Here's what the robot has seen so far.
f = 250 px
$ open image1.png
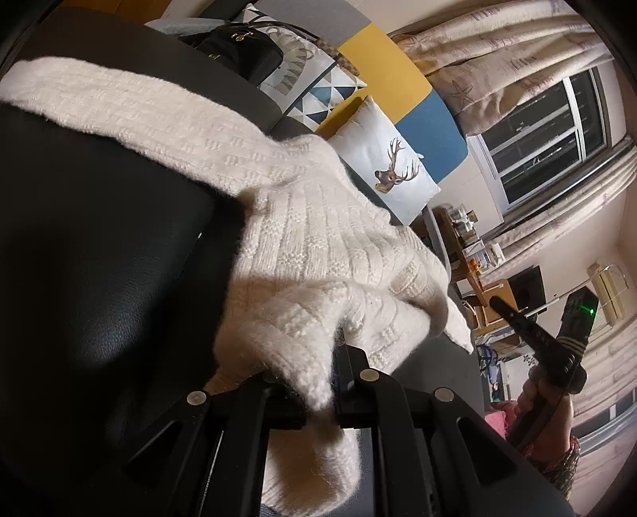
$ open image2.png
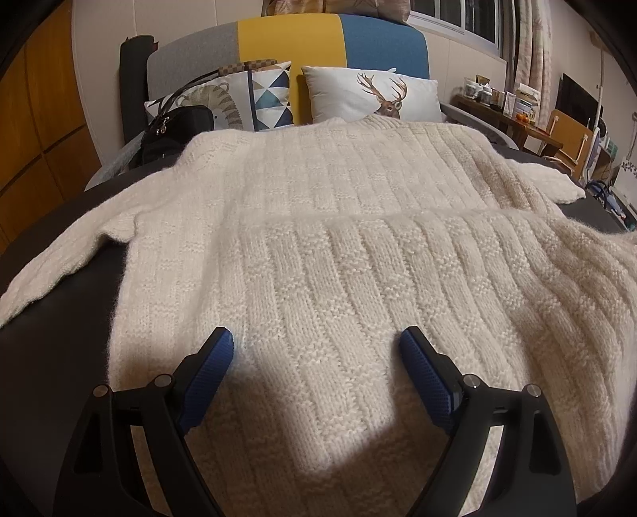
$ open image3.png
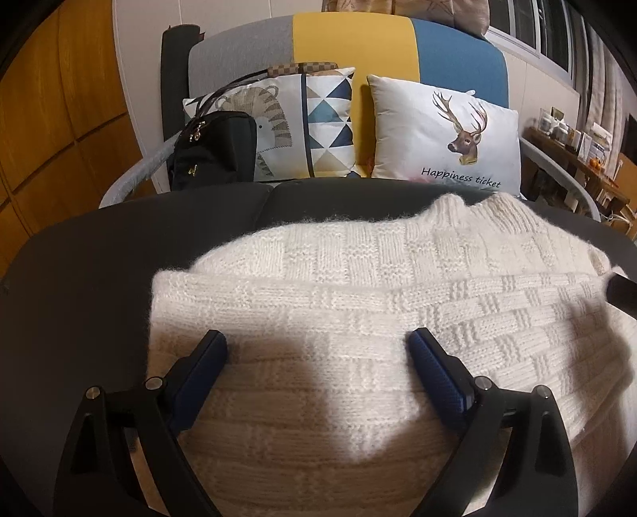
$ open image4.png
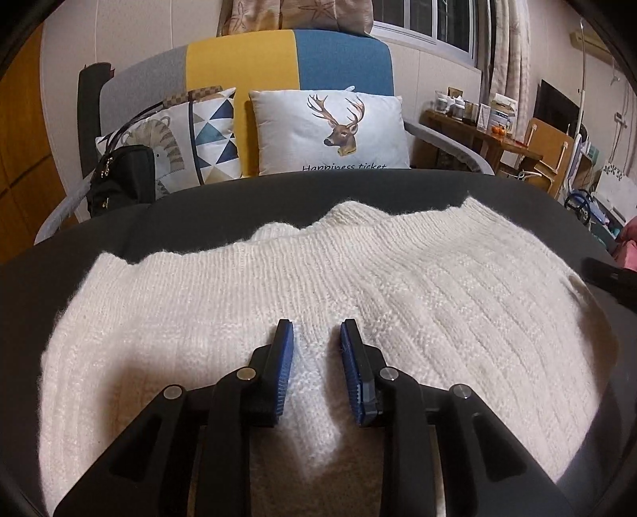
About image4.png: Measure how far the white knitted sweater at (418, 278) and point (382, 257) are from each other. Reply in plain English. The white knitted sweater at (418, 278) and point (382, 257) sit about 3.2 cm from each other.
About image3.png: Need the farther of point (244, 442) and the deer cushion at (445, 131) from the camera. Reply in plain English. Of point (244, 442) and the deer cushion at (445, 131), the one with the larger depth is the deer cushion at (445, 131).
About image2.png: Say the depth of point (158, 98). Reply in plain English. Point (158, 98) sits 58.0 cm from the camera.
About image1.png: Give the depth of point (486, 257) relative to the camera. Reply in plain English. The depth of point (486, 257) is 129.5 cm.
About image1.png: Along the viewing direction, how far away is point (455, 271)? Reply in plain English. The camera depth at point (455, 271) is 117.5 cm.
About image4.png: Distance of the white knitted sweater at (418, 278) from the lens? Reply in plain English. From where the picture was taken, the white knitted sweater at (418, 278) is about 14.6 cm away.
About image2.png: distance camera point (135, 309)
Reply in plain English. Point (135, 309) appears at a camera distance of 11.4 cm.
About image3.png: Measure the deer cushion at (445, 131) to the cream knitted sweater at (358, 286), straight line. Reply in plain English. From the deer cushion at (445, 131) to the cream knitted sweater at (358, 286) it is 59.6 cm.
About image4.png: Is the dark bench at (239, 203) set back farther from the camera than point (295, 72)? No.
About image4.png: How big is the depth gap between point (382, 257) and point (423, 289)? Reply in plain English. Depth-wise, point (382, 257) exceeds point (423, 289) by 3.0 cm.
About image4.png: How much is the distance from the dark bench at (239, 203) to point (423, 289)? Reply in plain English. The dark bench at (239, 203) and point (423, 289) sit about 21.2 cm from each other.
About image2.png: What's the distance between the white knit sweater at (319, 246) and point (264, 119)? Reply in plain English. The Euclidean distance from the white knit sweater at (319, 246) to point (264, 119) measures 64.4 cm.
